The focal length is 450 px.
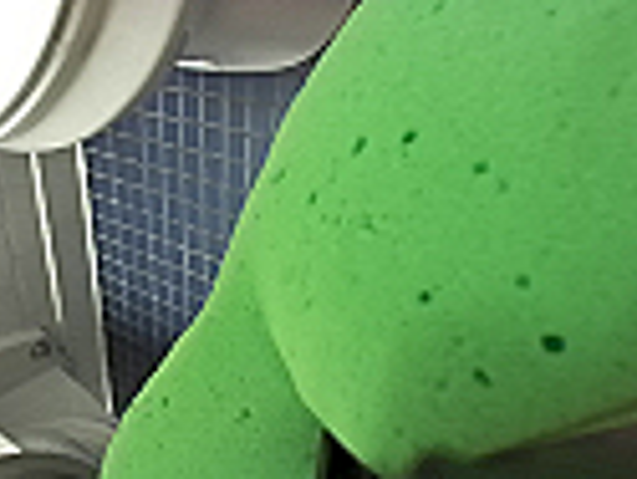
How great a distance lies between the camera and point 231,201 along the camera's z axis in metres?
0.82

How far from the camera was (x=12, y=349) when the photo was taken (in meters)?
0.94

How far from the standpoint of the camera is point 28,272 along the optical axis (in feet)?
3.13

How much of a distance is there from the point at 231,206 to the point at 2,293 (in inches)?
21.88

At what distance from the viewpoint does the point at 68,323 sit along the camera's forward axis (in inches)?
42.40

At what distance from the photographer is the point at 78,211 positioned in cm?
102.1

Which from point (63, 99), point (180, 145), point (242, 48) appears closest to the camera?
point (63, 99)

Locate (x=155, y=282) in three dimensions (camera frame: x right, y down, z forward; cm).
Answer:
(-38.0, 10.1, 101.7)

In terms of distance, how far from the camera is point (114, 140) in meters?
0.93

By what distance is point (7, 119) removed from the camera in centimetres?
33.2

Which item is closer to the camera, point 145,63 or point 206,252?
point 145,63

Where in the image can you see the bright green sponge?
(517, 231)

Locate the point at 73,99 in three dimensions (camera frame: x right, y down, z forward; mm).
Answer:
(-192, -110, 340)

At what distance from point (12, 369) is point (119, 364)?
0.30m

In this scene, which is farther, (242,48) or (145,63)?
(242,48)

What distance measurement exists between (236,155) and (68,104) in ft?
1.44

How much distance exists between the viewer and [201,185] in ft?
2.77

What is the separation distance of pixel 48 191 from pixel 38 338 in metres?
0.34
